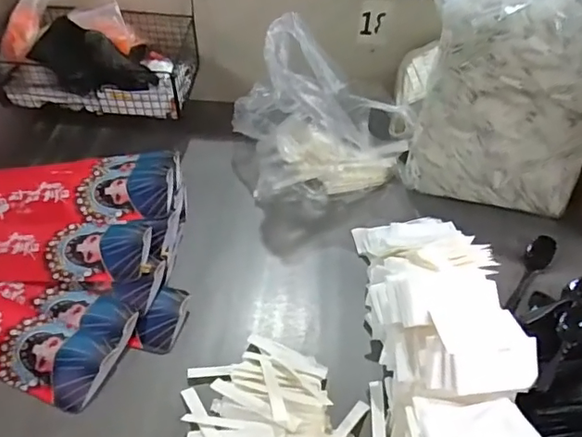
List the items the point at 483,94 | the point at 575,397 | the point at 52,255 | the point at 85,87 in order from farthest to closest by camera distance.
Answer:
the point at 85,87, the point at 483,94, the point at 52,255, the point at 575,397

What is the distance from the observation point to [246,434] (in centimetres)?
46.8

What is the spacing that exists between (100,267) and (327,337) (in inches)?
10.69

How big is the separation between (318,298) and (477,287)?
19.4cm

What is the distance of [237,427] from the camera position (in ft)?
1.56

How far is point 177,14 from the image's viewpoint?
2.757 ft

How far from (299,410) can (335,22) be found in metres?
0.60

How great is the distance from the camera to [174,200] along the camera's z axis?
0.66m

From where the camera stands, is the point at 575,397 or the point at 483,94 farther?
the point at 483,94

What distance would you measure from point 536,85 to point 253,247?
416 millimetres

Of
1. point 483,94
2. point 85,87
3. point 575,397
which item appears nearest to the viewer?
point 575,397

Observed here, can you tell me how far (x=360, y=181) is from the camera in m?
0.77

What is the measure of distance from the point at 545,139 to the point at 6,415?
0.70 meters

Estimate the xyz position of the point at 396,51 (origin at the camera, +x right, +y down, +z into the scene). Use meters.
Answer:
(0.169, -0.268, 0.850)

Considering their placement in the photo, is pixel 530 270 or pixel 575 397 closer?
pixel 575 397

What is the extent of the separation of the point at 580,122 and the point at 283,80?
386mm

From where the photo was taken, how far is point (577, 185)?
2.450ft

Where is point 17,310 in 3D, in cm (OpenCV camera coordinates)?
(-30.0, 10.1, 58.1)

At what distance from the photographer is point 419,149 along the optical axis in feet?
2.43

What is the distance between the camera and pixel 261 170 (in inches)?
30.77

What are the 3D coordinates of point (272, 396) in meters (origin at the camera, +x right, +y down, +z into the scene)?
(-0.017, 0.167, 0.490)

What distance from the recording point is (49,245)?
0.62m

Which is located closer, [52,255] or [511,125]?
[52,255]
